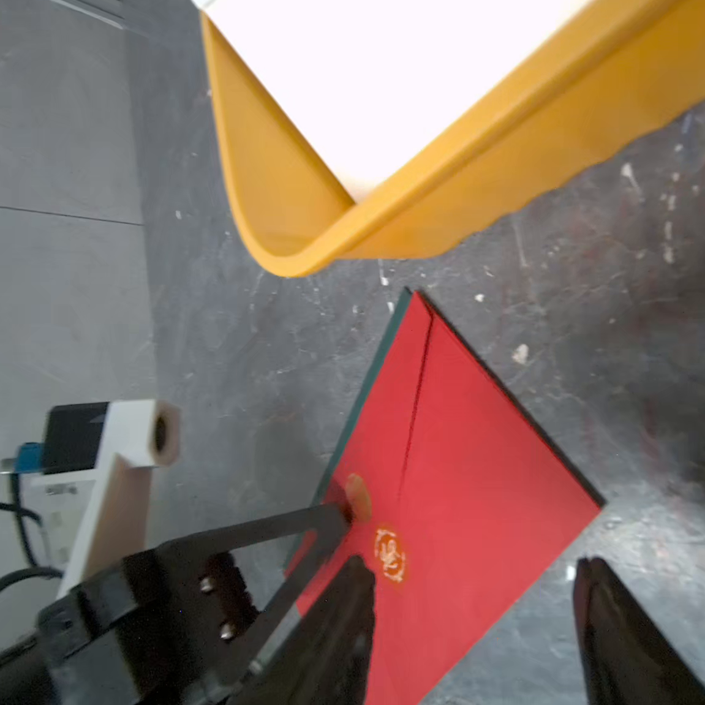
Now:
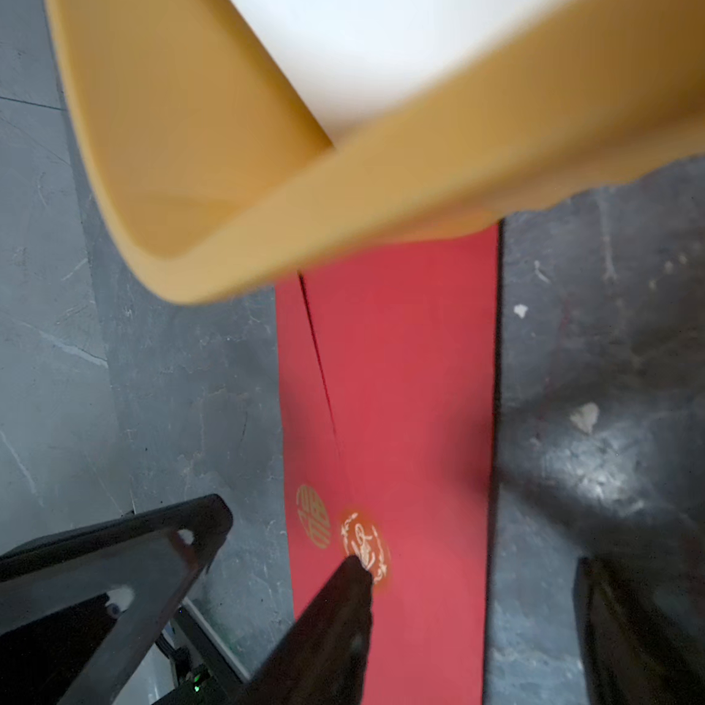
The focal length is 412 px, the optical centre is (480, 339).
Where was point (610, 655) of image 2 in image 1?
on the gripper
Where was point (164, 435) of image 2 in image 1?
[215, 476]
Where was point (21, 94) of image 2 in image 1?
[111, 215]
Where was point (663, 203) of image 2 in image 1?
[544, 220]
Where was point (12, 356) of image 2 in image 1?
hidden
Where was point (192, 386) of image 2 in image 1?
[245, 421]
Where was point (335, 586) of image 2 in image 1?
on the gripper
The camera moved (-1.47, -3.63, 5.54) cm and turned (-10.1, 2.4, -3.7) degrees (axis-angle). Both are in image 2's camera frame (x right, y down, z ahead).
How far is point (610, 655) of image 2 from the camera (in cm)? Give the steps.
Match in image 1: it moves with the camera, so can't triangulate
Estimated depth ≈ 6.7 cm
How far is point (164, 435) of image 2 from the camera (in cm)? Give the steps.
Match in image 1: (215, 476)
Lens distortion: small, but non-square pixels can throw off triangulation
Estimated depth ≈ 32.0 cm
